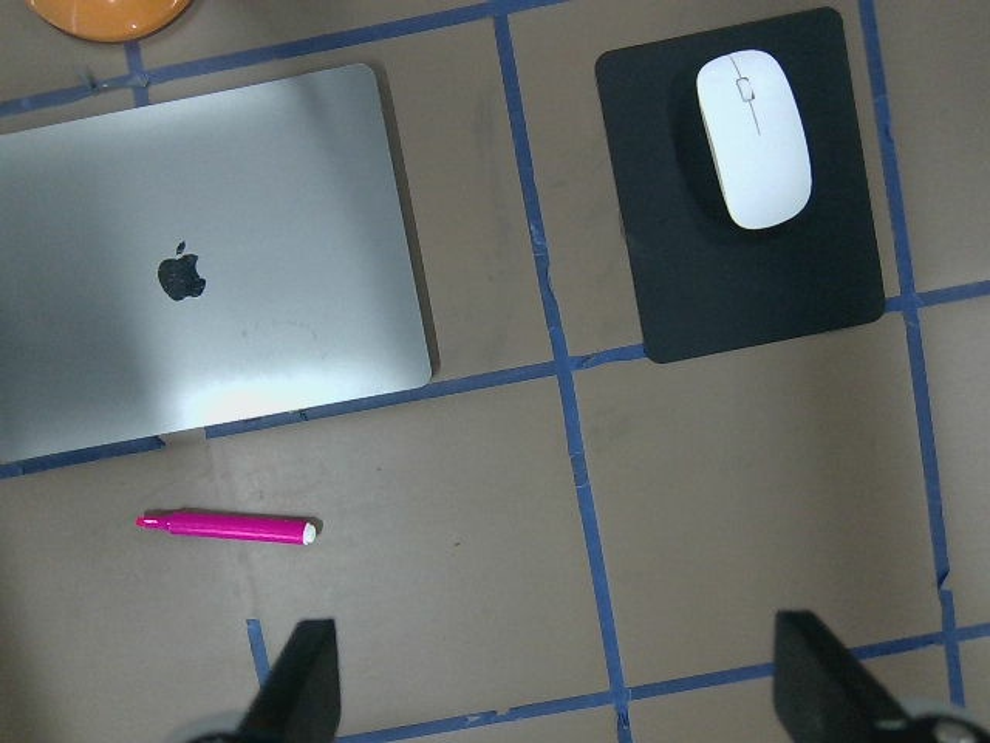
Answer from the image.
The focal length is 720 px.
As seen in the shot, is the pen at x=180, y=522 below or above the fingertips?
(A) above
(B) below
(A)
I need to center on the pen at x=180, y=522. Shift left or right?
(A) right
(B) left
(B)
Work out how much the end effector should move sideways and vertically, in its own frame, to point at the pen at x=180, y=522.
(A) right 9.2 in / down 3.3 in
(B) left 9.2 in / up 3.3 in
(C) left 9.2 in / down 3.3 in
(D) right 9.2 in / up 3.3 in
(C)
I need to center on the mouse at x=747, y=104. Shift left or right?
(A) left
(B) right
(B)
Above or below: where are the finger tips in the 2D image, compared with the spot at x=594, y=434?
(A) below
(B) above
(A)
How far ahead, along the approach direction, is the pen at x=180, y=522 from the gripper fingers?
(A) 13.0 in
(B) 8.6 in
(A)
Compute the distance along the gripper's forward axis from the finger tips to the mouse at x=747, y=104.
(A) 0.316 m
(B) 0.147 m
(A)
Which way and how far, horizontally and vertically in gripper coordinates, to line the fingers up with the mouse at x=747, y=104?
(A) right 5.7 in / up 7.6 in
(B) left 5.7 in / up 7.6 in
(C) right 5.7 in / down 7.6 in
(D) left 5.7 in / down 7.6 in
(A)
